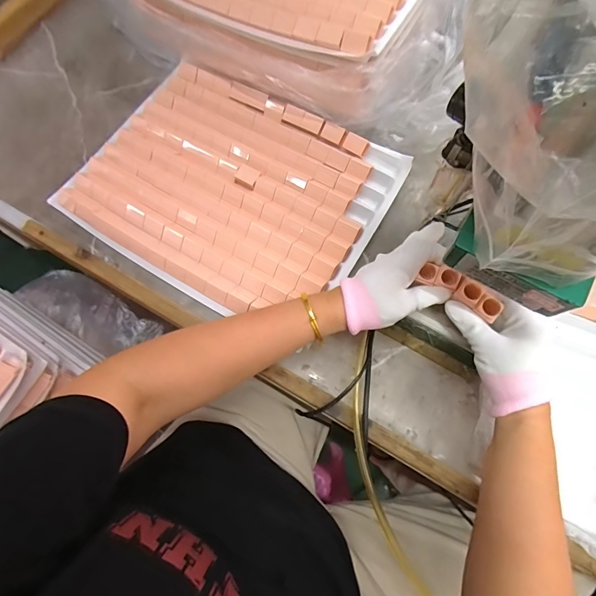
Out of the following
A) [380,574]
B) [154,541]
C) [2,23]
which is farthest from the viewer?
[2,23]

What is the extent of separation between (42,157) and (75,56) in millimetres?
208

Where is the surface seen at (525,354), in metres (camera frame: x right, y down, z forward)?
(0.201, 0.050, 0.324)

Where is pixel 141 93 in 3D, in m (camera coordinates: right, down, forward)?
(-0.242, -0.316, 0.566)

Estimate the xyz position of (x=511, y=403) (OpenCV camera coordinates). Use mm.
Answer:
(187, 92, 321)

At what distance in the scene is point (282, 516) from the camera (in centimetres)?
34.7

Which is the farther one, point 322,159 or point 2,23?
point 2,23

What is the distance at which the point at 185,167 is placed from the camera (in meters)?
0.50

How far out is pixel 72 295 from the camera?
2.194 feet

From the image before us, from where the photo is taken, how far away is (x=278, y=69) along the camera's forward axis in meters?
0.46

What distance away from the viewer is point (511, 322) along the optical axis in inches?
13.55

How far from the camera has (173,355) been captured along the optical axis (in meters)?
0.32

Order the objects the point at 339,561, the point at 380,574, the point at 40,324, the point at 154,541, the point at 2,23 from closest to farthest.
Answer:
1. the point at 154,541
2. the point at 339,561
3. the point at 380,574
4. the point at 40,324
5. the point at 2,23

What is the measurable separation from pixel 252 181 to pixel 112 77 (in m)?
0.34

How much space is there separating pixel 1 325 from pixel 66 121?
1.113ft

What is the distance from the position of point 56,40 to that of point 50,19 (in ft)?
0.11

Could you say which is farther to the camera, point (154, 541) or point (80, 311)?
point (80, 311)

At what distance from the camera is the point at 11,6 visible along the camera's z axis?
1.911 feet

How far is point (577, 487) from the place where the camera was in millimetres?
398

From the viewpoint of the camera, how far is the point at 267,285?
17.36 inches

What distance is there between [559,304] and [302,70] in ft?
1.26

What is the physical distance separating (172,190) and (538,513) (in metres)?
0.52
